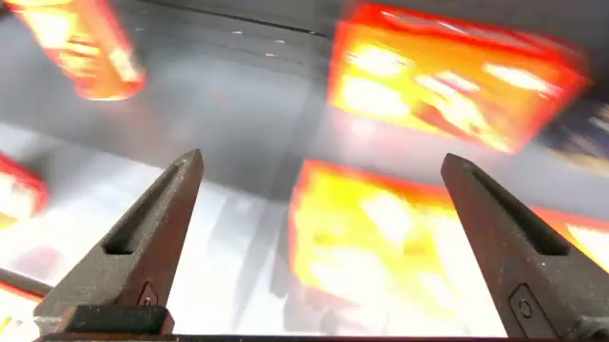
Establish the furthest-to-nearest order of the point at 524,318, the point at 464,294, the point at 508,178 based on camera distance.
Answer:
the point at 508,178 > the point at 464,294 > the point at 524,318

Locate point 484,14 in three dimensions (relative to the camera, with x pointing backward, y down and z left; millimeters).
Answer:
(-299, -148, -170)

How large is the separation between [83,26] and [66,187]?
15.6cm

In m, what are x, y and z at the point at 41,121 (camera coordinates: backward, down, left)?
(-0.357, -0.056, 0.298)

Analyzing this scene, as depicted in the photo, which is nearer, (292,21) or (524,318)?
(524,318)

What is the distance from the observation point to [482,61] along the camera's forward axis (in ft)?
0.952

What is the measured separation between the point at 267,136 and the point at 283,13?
13.2cm

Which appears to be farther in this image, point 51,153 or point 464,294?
point 51,153

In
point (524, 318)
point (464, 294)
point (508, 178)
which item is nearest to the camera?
point (524, 318)

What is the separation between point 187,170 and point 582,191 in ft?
1.283

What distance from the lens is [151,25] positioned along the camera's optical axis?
1.252ft

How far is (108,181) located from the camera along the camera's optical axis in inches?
12.25

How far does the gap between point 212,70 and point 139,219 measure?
0.357 m

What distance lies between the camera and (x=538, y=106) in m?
0.315

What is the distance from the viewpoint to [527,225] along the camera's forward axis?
85 mm

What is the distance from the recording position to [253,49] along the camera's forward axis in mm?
382

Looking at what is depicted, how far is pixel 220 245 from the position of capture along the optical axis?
0.909ft

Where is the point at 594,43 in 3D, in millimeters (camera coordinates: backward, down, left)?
(-304, -122, -276)

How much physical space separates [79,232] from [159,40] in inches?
9.77

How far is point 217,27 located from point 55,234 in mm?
270

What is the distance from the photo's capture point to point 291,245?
0.917 ft

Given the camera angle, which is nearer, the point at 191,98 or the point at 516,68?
the point at 516,68

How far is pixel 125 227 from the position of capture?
8.2cm
